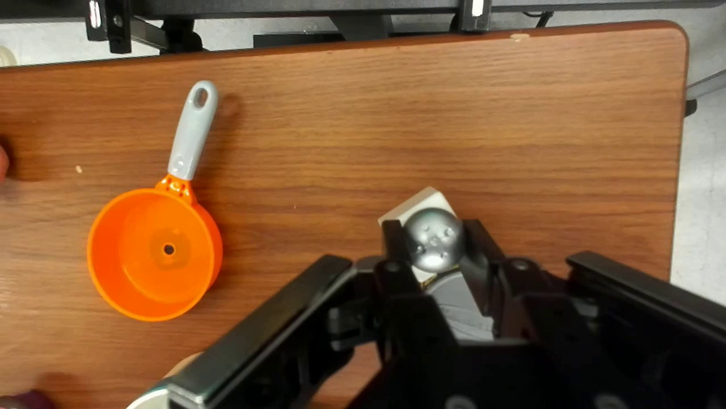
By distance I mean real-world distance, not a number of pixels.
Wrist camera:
Between pixel (x=262, y=197) and pixel (x=37, y=87), the distance is 186 millimeters.
The range from the camera to pixel (x=391, y=132) is 273 millimeters.
The depth offset of pixel (x=37, y=87) relative to pixel (x=397, y=246) is 158 millimeters.
